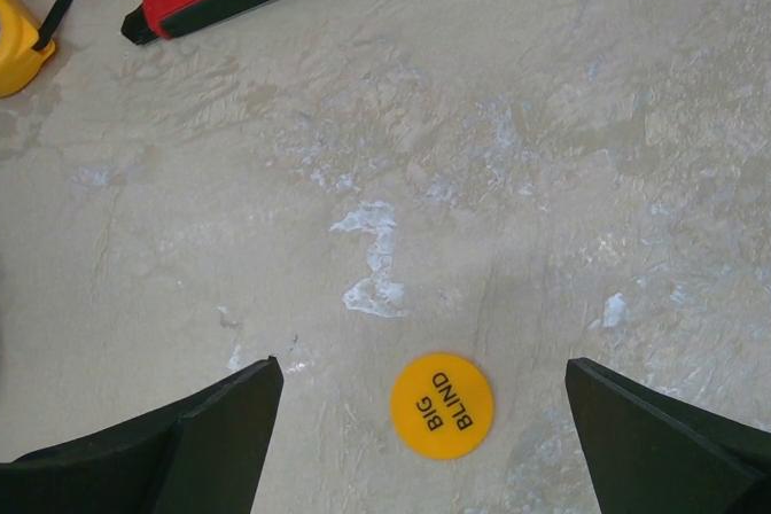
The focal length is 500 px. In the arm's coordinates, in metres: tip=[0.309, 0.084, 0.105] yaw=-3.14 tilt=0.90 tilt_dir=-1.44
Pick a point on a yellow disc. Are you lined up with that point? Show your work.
Yellow disc: at (441, 392)
Going straight down, the gripper lands at: (455, 350)
Offset right in the picture ≈ -0.007 m
Offset up in the picture ≈ -0.020 m
Picture right, in the arm's axes = (cos(yaw), sin(yaw)) = (cos(-3.14), sin(-3.14)) = (-1.000, -0.002)
Picture up, in the arm's axes = (-sin(yaw), cos(yaw)) = (0.002, -1.000)
Move = offset right × picture right + offset up × picture up = -0.007 × (-1.000, -0.002) + (-0.020) × (0.002, -1.000) = (0.007, 0.020) m
New position = tip + move = (0.309, 0.084) + (0.007, 0.020) = (0.316, 0.104) m
Length of the move = √(0.007² + 0.020²) = 0.021 m
Lined up (within 0.02 m)? 0.021 ≥ 0.02, so no
